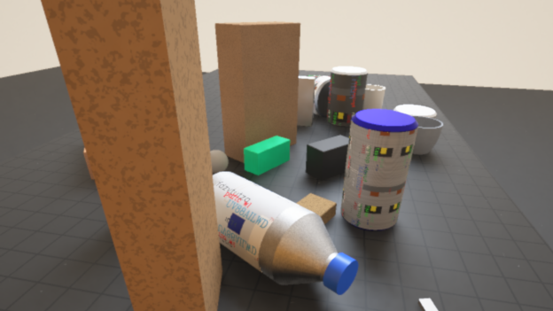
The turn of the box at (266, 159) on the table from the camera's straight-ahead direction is 41 degrees.
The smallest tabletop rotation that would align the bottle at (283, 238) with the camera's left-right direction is 44 degrees.
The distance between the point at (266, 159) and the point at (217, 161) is 7.1cm.
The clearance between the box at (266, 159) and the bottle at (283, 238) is 10.6cm.
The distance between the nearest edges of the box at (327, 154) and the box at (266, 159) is 4.6cm.
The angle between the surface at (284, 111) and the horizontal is 90 degrees.
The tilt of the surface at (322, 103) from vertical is 0 degrees.
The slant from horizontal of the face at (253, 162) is 90 degrees.
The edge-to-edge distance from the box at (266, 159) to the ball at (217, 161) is 2.4cm.
